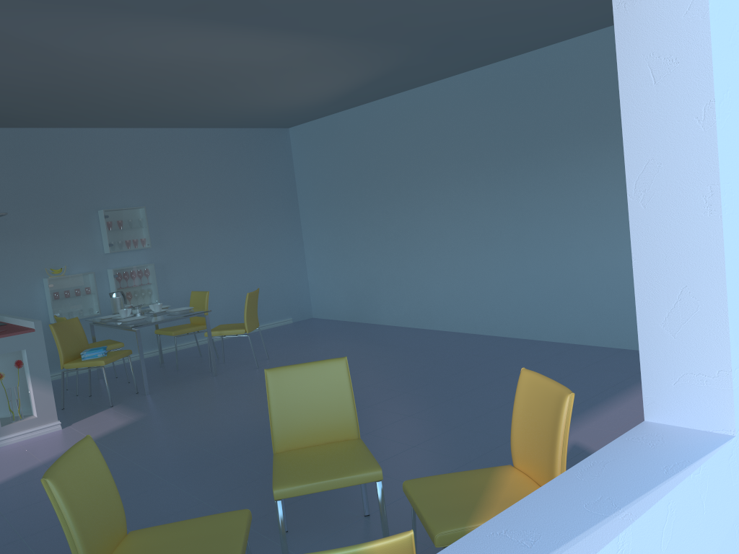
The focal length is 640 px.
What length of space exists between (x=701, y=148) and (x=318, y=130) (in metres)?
6.77

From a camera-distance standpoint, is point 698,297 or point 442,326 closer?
point 698,297

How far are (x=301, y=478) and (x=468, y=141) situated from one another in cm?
444

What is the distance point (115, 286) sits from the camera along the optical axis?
262 inches

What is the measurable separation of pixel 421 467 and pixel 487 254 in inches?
124

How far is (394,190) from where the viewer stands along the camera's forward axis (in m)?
6.86

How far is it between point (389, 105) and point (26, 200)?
3.78 metres

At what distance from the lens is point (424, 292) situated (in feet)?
22.1

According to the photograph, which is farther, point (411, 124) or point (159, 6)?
point (411, 124)

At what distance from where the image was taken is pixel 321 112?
7.35m

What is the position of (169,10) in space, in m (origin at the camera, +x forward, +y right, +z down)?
(3.49, -1.09, -1.45)

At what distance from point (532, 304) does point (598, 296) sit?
2.16 ft

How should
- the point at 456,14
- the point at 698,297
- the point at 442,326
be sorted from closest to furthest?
the point at 698,297
the point at 456,14
the point at 442,326

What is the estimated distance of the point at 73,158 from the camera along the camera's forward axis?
6.54m

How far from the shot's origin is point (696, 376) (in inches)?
55.7

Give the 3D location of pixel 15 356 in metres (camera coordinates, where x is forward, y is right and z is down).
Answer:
(4.74, -2.62, 0.59)

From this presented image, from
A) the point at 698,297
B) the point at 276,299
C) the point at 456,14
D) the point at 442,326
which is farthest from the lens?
the point at 276,299

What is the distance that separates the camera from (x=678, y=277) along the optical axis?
141 cm

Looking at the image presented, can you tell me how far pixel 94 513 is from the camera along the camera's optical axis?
5.99 feet

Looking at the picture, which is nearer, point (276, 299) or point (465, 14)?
point (465, 14)

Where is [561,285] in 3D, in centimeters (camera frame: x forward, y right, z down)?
(538, 162, 7)

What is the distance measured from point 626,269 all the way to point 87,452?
163 inches

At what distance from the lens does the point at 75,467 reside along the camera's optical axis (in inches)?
71.8
